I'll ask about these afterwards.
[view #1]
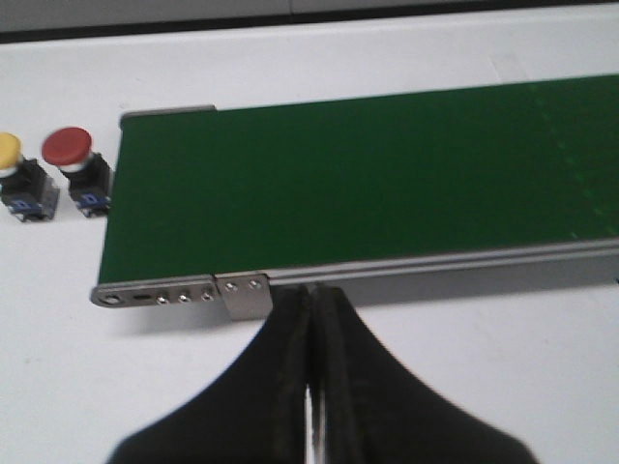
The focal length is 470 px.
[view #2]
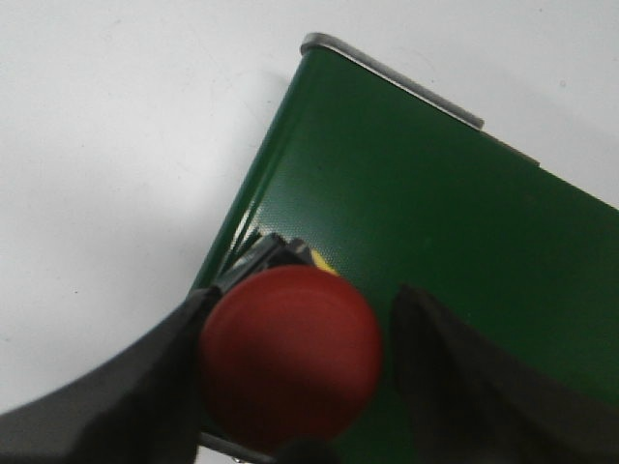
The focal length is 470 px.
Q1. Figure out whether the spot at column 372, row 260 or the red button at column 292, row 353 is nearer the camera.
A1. The red button at column 292, row 353

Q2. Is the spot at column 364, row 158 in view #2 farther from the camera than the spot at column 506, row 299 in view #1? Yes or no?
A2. No

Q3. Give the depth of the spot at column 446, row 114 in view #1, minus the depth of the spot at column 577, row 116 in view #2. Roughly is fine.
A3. 88 millimeters

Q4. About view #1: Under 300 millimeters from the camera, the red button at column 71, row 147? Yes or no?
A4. No

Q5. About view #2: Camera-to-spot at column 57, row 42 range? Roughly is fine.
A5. 231 millimeters

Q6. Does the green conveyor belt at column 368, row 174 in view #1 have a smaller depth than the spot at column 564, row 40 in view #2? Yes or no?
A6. No

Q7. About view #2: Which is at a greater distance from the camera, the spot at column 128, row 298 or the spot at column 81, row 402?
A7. The spot at column 128, row 298

